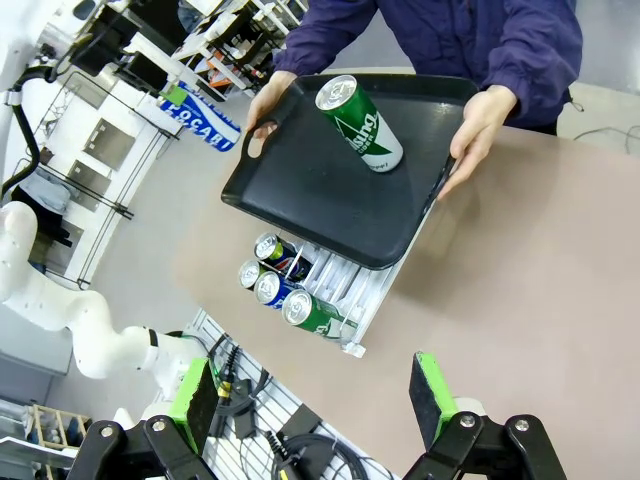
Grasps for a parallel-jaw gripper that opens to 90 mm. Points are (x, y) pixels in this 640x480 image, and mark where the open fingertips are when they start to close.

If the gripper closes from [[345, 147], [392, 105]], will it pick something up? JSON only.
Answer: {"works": false, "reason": "misses"}

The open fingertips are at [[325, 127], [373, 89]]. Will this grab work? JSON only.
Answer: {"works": true}

